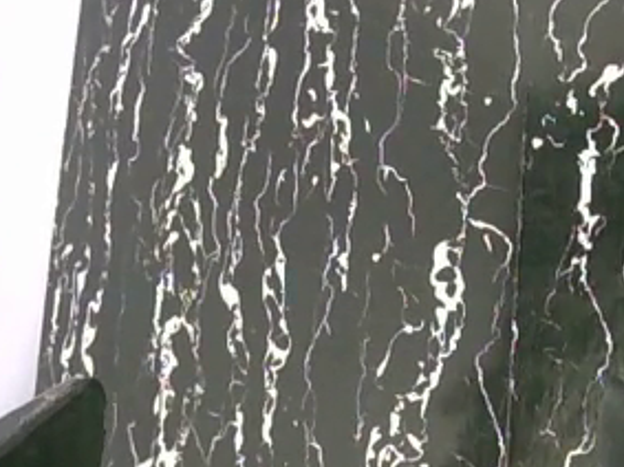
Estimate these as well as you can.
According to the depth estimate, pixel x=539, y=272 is 48.3 centimeters from the camera.
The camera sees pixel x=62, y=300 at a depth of 89.6 centimeters.
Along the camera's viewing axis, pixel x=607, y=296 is 44.8 centimeters out.
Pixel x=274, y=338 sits 64.0 centimeters from the camera.
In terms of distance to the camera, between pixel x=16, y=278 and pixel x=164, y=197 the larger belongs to pixel x=16, y=278.
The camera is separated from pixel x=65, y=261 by 90.7 centimeters.
